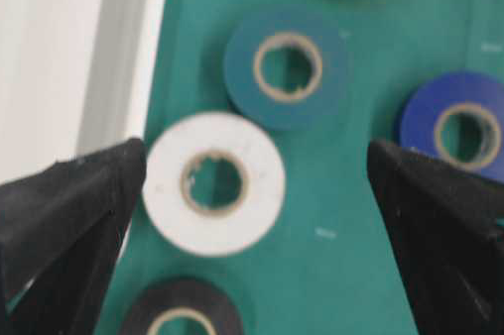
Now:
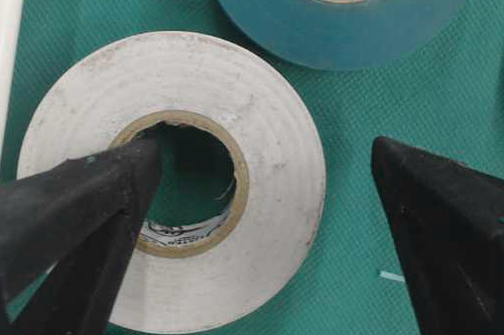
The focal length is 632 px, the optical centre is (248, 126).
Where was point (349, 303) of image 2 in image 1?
[300, 249]
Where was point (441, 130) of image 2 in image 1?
[341, 160]
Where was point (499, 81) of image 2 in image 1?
[368, 136]
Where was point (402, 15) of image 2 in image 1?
[316, 104]
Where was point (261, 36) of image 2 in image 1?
[253, 114]
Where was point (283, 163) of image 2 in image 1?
[264, 171]
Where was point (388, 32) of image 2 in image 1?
[310, 112]
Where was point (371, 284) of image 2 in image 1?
[311, 239]
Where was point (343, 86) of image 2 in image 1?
[292, 139]
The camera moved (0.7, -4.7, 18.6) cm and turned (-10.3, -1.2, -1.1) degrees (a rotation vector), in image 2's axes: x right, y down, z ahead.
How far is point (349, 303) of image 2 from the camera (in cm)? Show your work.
Same point in image 1: (300, 249)
Lens distortion: small
With the camera's turn undone = (300, 249) rotated by (10.3, 1.2, 1.1) degrees = (311, 135)
Shift in y = 135 − 303 = -168 px
Pixels from centre = 135 − 126 = 9 px
Depth = (focal length × move down − pixels from centre × move ahead) / shift = (632 × (-4.7) − 9 × 18.6) / (-168) = (-2970.4 − 167.4) / (-168) = -3137.8 / (-168) = 18.7 cm
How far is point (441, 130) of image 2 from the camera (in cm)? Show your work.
Same point in image 1: (341, 160)
Lens distortion: small
With the camera's turn undone = (341, 160) rotated by (10.3, 1.2, 1.1) degrees = (356, 48)
Shift in x = 356 − 441 = -85 px
Pixels from centre = 356 − 248 = 108 px
Depth = (focal length × move right − pixels from centre × move ahead) / shift = (632 × 0.7 − 108 × 18.6) / (-85) = (442.4 − 2008.8) / (-85) = -1566.4 / (-85) = 18.4 cm
